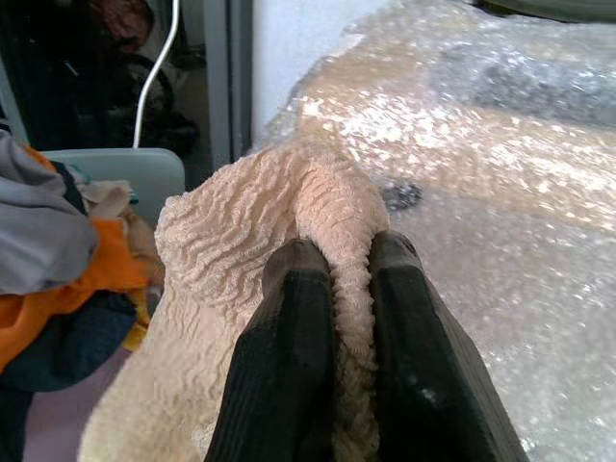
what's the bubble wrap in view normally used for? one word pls Protection
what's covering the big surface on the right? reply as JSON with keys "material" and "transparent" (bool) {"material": "bubble wrap", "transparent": true}
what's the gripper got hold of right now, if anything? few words a cream, ribbed-looking cloth
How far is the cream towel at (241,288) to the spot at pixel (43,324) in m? 0.317 m
